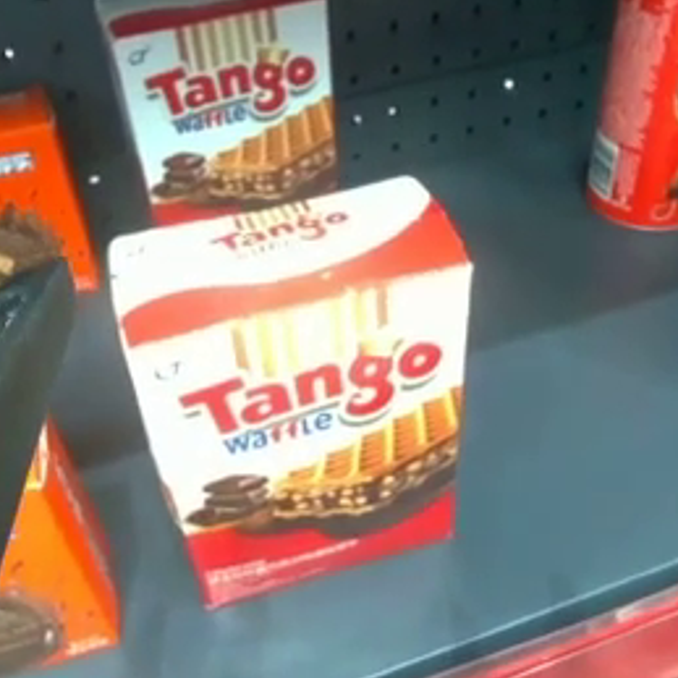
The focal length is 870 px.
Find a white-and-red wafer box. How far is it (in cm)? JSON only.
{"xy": [291, 307], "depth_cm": 23.0}
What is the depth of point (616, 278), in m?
0.45
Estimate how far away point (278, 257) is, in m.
0.24
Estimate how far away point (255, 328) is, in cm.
22.9
